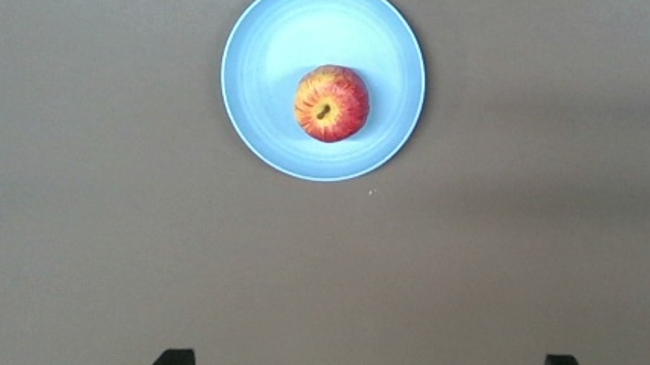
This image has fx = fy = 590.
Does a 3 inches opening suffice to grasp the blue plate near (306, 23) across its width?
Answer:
No
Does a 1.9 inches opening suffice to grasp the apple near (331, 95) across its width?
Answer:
No
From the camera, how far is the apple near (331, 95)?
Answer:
21.2 inches
